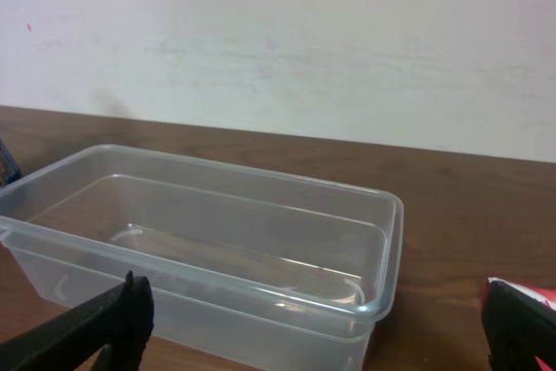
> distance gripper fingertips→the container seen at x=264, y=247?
0.260 meters
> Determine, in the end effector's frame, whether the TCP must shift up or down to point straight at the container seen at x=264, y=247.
down
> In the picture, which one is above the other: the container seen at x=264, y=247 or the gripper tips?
the container seen at x=264, y=247
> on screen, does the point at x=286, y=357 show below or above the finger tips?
below
